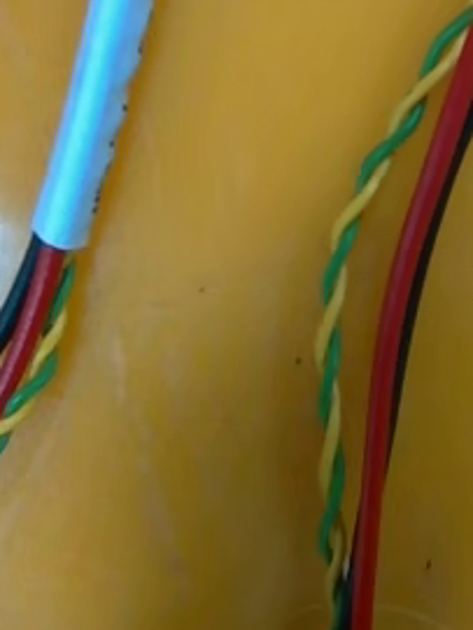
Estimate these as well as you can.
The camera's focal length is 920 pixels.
Q1. i need the depth for the surface at (x=19, y=183)
A1. 3 in

Q2. i need the depth for the surface at (x=320, y=47)
A2. 3 in

Q3. i need the depth for the surface at (x=3, y=430)
A3. 3 in

Q4. i need the depth for the surface at (x=245, y=281)
A4. 3 in

Q5. i need the depth for the surface at (x=236, y=103)
A5. 3 in

